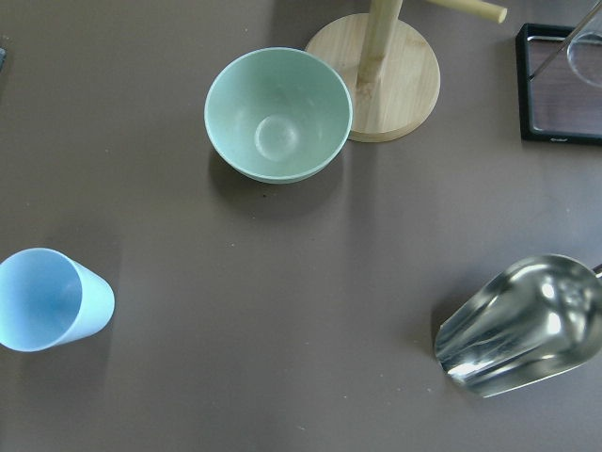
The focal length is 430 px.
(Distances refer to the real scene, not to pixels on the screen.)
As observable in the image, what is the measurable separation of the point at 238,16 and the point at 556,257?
410 millimetres

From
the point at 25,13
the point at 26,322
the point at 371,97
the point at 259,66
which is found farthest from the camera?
the point at 25,13

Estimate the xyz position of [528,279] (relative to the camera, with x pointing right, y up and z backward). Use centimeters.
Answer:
(19.9, -4.8, -38.2)

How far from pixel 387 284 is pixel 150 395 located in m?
0.24

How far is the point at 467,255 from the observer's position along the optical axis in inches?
16.61

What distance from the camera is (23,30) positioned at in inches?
18.99

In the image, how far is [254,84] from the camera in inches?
17.04

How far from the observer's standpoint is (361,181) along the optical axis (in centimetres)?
44.1

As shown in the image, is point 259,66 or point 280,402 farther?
point 259,66

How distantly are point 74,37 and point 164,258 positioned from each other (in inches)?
10.84

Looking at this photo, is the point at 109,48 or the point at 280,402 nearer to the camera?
the point at 280,402

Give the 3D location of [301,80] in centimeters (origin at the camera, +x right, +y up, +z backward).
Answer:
(-0.1, 14.3, -43.2)

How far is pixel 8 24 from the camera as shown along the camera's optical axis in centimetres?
48.4

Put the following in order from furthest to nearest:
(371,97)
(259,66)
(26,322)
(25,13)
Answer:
(25,13), (371,97), (259,66), (26,322)

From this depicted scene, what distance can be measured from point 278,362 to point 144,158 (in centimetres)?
24.3

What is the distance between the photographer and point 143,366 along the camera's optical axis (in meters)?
0.39

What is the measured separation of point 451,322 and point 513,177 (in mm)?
167

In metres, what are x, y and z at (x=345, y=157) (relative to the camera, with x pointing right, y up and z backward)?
(0.045, 0.069, -0.447)

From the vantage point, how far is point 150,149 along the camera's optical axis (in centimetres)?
44.7

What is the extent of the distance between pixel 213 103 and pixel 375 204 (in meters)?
0.18

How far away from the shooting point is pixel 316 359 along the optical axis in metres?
0.40

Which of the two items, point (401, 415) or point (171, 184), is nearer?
point (401, 415)

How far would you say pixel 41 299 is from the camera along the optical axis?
0.39 meters
